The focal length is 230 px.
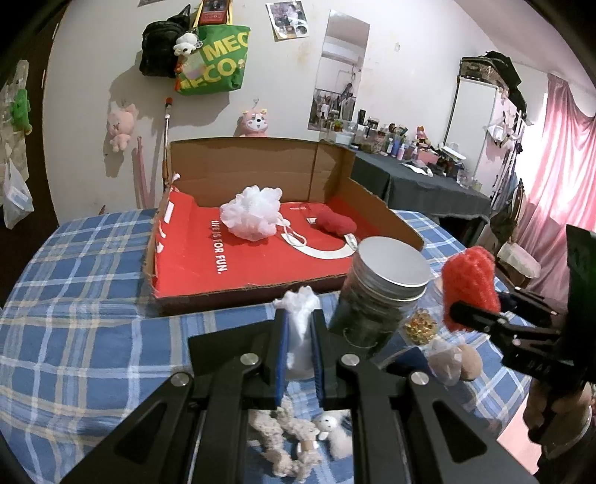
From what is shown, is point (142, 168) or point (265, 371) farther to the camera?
point (142, 168)

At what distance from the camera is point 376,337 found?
0.157 meters

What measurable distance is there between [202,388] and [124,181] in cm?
144.7

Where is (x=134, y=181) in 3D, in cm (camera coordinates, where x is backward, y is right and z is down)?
(-102.3, -95.6, -44.9)

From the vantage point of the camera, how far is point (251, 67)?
34.95 inches

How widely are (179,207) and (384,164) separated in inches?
38.44

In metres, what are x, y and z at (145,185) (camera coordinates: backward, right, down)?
(-1.068, -0.890, -0.424)

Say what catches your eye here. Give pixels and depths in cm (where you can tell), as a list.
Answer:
- cardboard box (373, 201): 39.5 cm
- red soft ball (335, 223): 39.3 cm
- small white soft wad (300, 328): 11.1 cm
- small white plush (328, 428): 14.3 cm
- white mesh pouf (253, 212)
- metal lid (395, 263): 14.2 cm

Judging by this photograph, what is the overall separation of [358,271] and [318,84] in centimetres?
138.3

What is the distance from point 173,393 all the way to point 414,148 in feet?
5.379

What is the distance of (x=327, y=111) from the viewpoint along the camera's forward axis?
118.9 cm

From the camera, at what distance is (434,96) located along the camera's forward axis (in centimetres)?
126.0

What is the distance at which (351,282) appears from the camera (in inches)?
6.15

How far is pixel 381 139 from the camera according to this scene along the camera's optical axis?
1178 millimetres

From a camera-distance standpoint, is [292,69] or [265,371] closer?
[265,371]

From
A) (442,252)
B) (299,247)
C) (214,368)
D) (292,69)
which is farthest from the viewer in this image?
(292,69)

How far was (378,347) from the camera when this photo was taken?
167mm

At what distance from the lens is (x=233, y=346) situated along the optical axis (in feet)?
0.461
